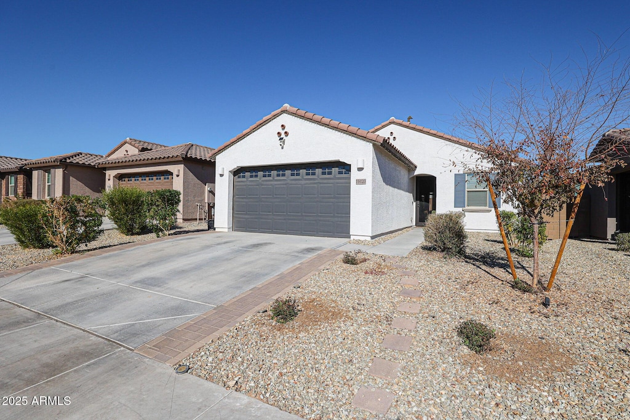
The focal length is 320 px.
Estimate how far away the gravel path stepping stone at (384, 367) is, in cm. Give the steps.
Endpoints: (370, 366), (397, 374)
True size ≈ 29.4 cm
Size in the image = √((397 − 370)² + (374 − 366)²) = 28 px
Depth = focal length × true size / size in the image = 320 × 29.4 / 28 = 336.0 cm
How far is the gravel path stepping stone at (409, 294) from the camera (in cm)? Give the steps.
Endpoints: (400, 292), (421, 294)
True size ≈ 35.3 cm
Size in the image = √((421 − 400)² + (294 − 292)²) = 21 px
Depth = focal length × true size / size in the image = 320 × 35.3 / 21 = 537.9 cm
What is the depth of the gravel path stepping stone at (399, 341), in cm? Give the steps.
Endpoints: (383, 340), (411, 343)
True size ≈ 34.0 cm
Size in the image = √((411 − 383)² + (343 − 340)²) = 28 px
Depth = focal length × true size / size in the image = 320 × 34.0 / 28 = 388.6 cm
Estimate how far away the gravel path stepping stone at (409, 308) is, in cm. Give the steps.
Endpoints: (397, 307), (420, 308)
True size ≈ 33.5 cm
Size in the image = √((420 − 397)² + (308 − 307)²) = 23 px
Depth = focal length × true size / size in the image = 320 × 33.5 / 23 = 466.1 cm
